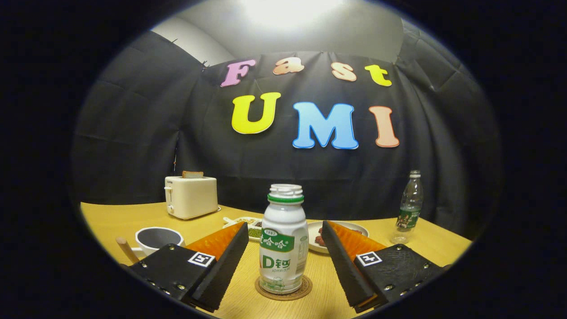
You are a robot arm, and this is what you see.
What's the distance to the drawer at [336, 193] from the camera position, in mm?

no drawer in view

